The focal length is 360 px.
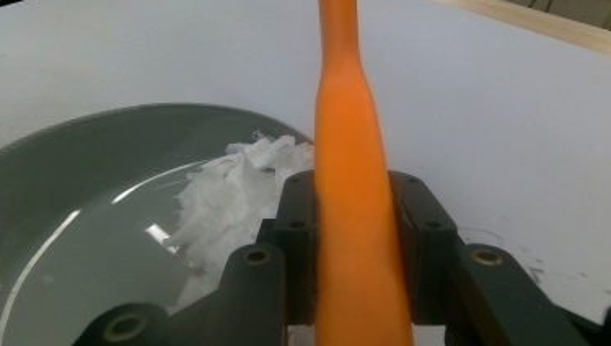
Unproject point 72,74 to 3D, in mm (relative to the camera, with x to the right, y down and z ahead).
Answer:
(-169, -71, 264)

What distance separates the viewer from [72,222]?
0.582ft

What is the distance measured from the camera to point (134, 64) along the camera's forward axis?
0.271 meters

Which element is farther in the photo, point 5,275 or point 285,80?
point 285,80

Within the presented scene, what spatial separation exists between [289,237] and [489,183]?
0.151 m

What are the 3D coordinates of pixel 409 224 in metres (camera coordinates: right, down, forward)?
(0.024, 0.012, 0.080)

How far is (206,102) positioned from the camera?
239mm

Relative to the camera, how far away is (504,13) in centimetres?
36.2

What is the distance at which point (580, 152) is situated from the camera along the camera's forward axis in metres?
0.201

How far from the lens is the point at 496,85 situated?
24.6cm

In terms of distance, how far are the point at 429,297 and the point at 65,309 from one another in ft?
0.484

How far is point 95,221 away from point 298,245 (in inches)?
5.64

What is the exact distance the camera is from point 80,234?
173 mm

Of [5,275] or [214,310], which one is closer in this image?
[214,310]

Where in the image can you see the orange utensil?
(354, 229)

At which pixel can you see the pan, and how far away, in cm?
(65, 221), 17.7 cm

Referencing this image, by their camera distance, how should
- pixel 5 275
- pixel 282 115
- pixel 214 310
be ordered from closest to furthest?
pixel 214 310
pixel 5 275
pixel 282 115

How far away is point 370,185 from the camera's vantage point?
0.099 meters

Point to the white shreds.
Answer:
[237, 199]

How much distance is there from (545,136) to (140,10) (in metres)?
0.346
